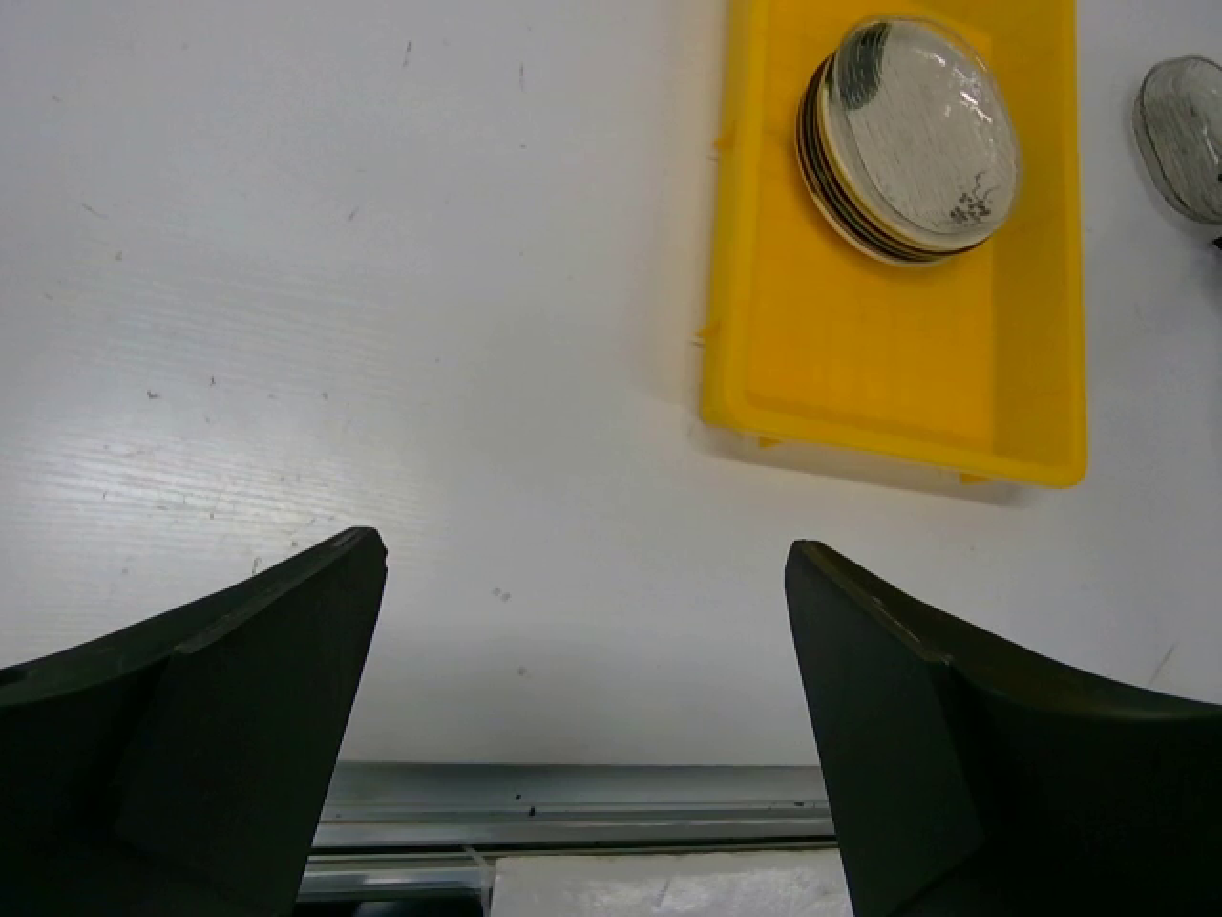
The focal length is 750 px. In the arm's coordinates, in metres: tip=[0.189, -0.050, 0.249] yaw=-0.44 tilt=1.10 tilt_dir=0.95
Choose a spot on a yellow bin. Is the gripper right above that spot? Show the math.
Yellow bin: at (948, 363)
Going straight down, the gripper lands at: (435, 580)
Offset right in the picture ≈ 0.327 m
Offset up in the picture ≈ 0.151 m
Picture right, in the arm's axes = (cos(yaw), sin(yaw)) = (cos(-0.44), sin(-0.44)) = (0.905, -0.426)
Picture up, in the arm's axes = (-sin(yaw), cos(yaw)) = (0.426, 0.905)
Move = offset right · picture right + offset up · picture up = 0.327 · (0.905, -0.426) + 0.151 · (0.426, 0.905) = (0.360, -0.003) m
Target = tip + move = (0.189, -0.050) + (0.360, -0.003) = (0.549, -0.053) m
Distance to move = √(0.360² + (-0.003)²) = 0.360 m
Lined up (within 0.02 m)? 0.360 ≥ 0.02, so no
